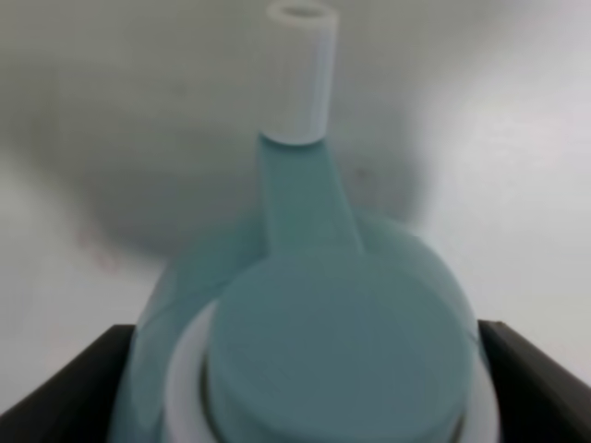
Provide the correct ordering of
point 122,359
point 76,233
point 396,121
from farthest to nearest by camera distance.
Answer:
point 76,233 → point 396,121 → point 122,359

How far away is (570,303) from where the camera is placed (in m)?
0.151

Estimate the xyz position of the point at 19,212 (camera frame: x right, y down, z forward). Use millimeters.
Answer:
(-71, -2, 145)

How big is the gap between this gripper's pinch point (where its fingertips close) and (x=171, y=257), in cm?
5.1

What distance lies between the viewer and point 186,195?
0.455 ft

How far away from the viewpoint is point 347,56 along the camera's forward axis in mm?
116

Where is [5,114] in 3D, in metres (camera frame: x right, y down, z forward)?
(-0.066, -0.024, 0.129)

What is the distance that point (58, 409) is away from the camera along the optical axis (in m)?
0.084

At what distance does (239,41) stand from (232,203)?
4.0 centimetres

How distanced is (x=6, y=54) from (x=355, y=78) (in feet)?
0.244

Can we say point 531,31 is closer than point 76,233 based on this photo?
Yes

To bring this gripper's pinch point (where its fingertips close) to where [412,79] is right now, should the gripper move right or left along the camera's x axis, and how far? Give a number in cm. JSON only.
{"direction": "right", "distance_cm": 2.1}

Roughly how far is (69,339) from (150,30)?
10.1 centimetres

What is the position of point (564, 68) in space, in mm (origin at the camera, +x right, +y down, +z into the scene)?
(54, -31, 115)

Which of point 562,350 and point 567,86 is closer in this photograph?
point 567,86

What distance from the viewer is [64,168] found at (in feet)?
0.448

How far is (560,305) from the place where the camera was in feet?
0.497

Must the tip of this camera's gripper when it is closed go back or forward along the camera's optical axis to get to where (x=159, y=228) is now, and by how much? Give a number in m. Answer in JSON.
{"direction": "forward", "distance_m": 0.025}

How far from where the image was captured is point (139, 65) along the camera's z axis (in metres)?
0.120

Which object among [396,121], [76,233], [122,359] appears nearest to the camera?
[122,359]

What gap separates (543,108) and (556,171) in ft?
0.054

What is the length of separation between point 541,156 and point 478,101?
0.021 meters

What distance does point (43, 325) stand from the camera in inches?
6.66

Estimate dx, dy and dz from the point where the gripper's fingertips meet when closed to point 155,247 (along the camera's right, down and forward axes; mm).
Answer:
(-40, -23, 29)

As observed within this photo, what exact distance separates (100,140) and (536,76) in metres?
0.097

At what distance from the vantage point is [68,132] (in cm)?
13.1
